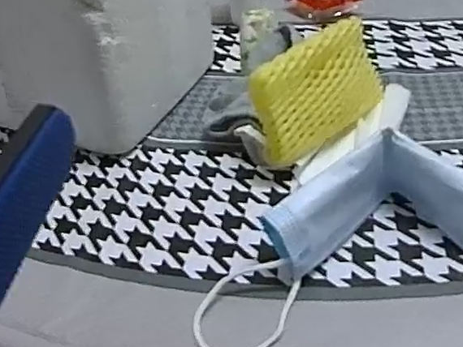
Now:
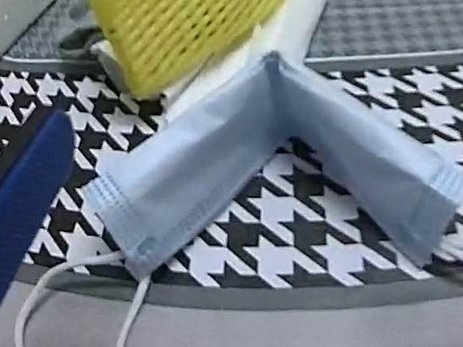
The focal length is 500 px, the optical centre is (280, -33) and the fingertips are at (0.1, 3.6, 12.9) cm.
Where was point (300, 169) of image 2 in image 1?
[399, 213]
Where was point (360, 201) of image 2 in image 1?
[444, 231]
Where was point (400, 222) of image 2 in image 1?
out of view
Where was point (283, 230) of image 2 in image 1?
[391, 250]
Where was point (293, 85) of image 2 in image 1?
[401, 149]
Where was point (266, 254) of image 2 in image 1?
[381, 265]
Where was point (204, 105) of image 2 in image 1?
[344, 162]
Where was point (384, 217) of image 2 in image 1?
[462, 237]
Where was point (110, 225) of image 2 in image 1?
[282, 241]
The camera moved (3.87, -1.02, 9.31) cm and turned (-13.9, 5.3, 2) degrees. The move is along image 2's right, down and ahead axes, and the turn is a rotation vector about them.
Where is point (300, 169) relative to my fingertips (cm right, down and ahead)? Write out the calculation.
Same point in image 1: (399, 213)
Lens distortion: too large to triangulate
Depth by eye ≈ 19.4 cm
Right of the camera ≈ 0.8 cm
Down from the camera ≈ 8.4 cm
Offset = (right, down, depth) - fingertips = (0.8, 8.4, 19.4) - (0.1, 3.6, 12.9) = (0.7, 4.8, 6.5) cm
Between the fingers? no
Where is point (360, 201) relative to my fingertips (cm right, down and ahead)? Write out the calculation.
Same point in image 1: (444, 231)
Lens distortion: too large to triangulate
Depth by eye ≈ 17.2 cm
Right of the camera ≈ 3.0 cm
Down from the camera ≈ 8.9 cm
Offset = (right, down, depth) - fingertips = (3.0, 8.9, 17.2) - (0.1, 3.6, 12.9) = (2.9, 5.3, 4.3) cm
Between the fingers? no
